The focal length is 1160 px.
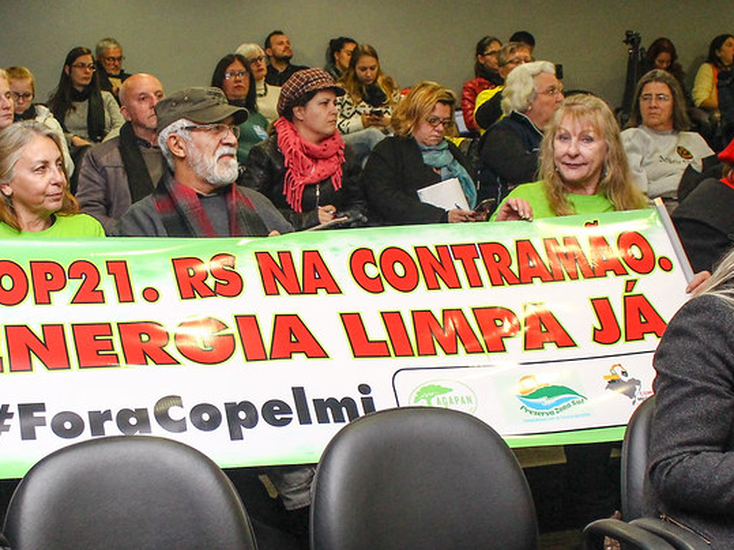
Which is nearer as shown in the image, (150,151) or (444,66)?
(150,151)

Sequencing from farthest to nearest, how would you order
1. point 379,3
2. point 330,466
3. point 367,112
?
point 379,3, point 367,112, point 330,466

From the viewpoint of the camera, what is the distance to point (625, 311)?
345cm

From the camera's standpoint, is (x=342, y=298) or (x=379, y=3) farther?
(x=379, y=3)

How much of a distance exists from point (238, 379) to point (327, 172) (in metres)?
1.87

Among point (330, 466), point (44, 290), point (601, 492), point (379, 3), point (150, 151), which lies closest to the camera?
point (330, 466)

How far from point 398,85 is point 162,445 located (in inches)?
325

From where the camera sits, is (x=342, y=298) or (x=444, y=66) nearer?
(x=342, y=298)

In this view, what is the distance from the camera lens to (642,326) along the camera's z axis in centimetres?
344

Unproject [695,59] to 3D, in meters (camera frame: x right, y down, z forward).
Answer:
(2.99, -1.97, 10.75)

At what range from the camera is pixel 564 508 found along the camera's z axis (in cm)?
411

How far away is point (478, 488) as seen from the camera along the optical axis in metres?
2.15

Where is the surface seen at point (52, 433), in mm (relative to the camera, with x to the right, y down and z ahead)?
(-789, 398, 2858)

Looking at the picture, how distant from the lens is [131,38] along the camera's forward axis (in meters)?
9.20

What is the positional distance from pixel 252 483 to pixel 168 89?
6.41 m

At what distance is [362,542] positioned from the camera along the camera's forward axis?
2.03m

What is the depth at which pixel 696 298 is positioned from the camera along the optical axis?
2163 millimetres

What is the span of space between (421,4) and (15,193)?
7.00m

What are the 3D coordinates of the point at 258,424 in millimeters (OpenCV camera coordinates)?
(-284, 389, 2995)

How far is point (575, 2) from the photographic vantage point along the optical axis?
1034 centimetres

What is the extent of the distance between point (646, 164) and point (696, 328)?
3.63 metres

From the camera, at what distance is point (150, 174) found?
15.1 ft

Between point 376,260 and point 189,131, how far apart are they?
0.79 metres
